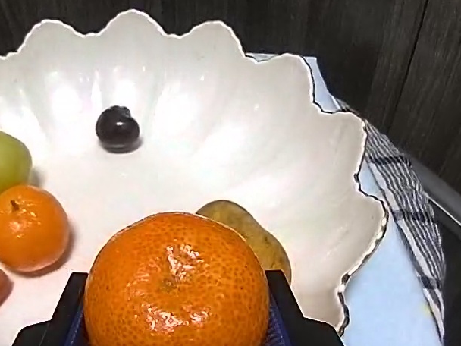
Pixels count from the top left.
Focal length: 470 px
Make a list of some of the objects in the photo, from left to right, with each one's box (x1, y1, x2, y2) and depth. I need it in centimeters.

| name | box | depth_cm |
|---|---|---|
| dark purple fruit | [95, 105, 140, 152] | 29.9 |
| yellow brown fruit | [196, 200, 291, 282] | 20.0 |

